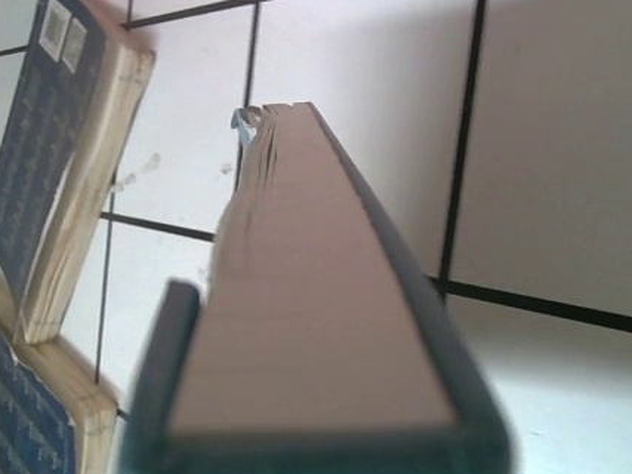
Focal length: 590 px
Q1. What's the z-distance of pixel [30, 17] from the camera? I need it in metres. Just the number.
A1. 0.387

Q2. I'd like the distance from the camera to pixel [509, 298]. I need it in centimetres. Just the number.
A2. 16.6

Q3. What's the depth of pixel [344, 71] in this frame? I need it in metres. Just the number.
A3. 0.209

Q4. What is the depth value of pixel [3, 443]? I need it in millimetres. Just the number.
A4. 363

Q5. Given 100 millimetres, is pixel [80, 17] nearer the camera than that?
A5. No

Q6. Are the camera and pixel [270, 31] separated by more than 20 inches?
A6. No

